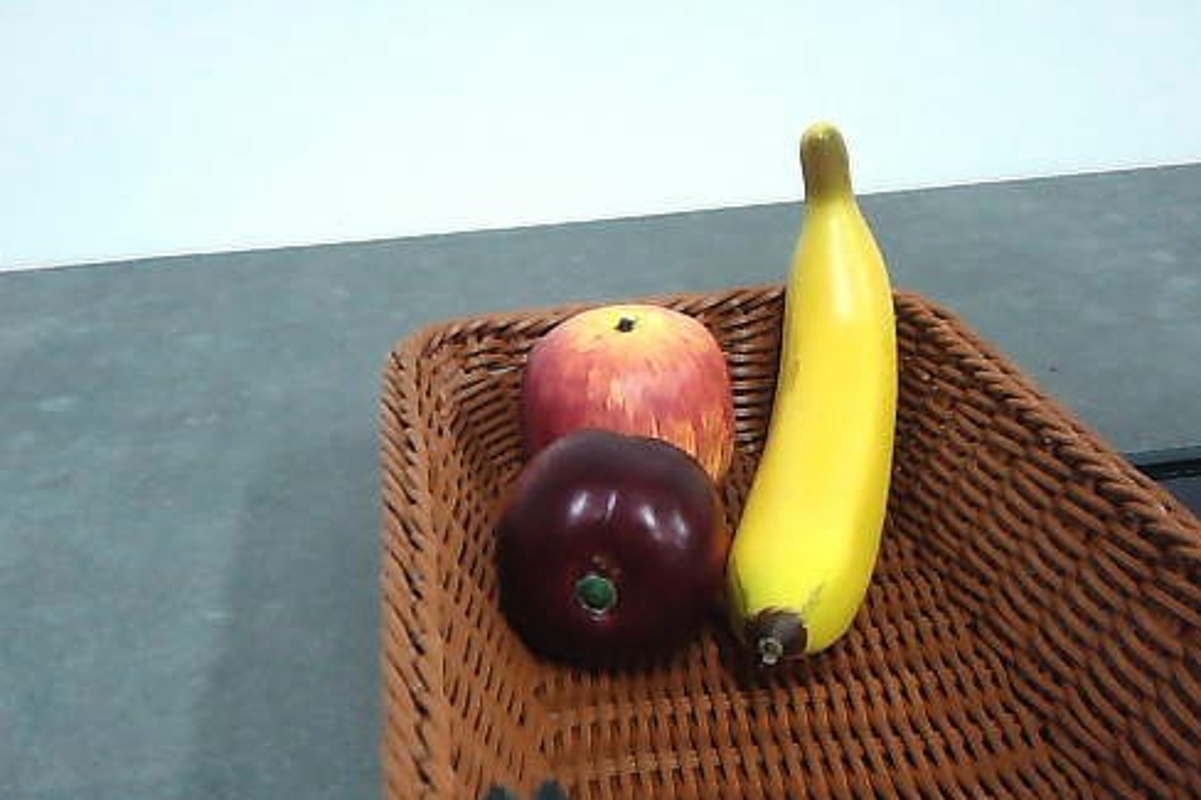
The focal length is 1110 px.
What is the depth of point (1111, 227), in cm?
64.7
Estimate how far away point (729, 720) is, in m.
0.30
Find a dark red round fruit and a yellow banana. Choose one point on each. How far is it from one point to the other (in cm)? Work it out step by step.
Dark red round fruit: at (614, 537), depth ≈ 28.9 cm
Yellow banana: at (805, 547), depth ≈ 29.7 cm
Difference in the image plane ≈ 5.2 cm
Depth difference = 29.7 - 28.9 = 0.8 cm
Straight-line distance = √(difference in the image plane² + depth difference²) = √(5.2² + 0.8²) = 5.3 cm
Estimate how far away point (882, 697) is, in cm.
30.3
